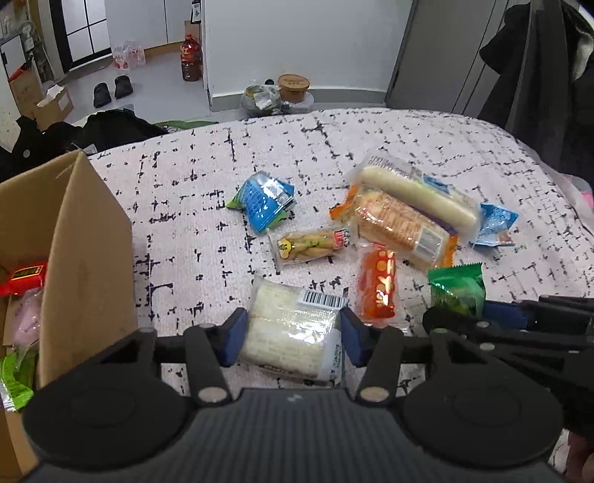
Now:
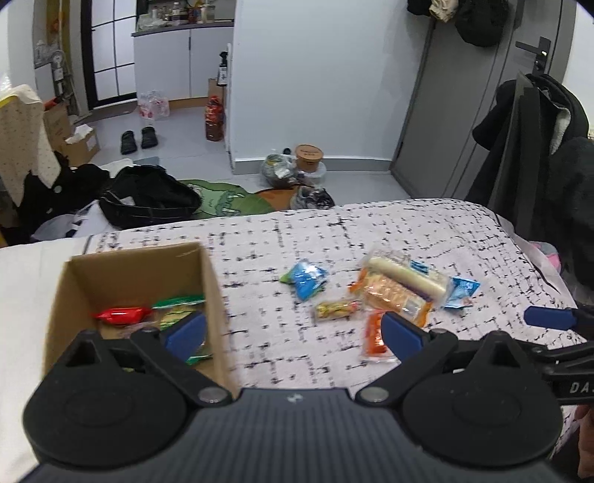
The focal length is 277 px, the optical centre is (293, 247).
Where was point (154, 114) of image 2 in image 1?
[129, 64]
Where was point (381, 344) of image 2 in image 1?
[385, 303]
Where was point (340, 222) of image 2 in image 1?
[319, 127]
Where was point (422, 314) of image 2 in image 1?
[446, 254]
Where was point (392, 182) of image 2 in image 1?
hidden
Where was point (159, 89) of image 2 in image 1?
[133, 38]
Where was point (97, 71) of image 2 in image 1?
[69, 33]
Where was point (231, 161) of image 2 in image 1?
[209, 99]
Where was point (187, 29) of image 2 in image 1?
out of view
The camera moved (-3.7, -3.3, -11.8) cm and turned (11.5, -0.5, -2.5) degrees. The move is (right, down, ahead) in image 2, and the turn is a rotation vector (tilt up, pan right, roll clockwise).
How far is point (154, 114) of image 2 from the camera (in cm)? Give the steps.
Same point in image 1: (129, 64)
Lens distortion: too large to triangulate
Depth ≈ 181.1 cm
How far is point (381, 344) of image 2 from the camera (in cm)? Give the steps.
Same point in image 1: (385, 303)
Lens distortion: too large to triangulate
Depth ≈ 27.4 cm
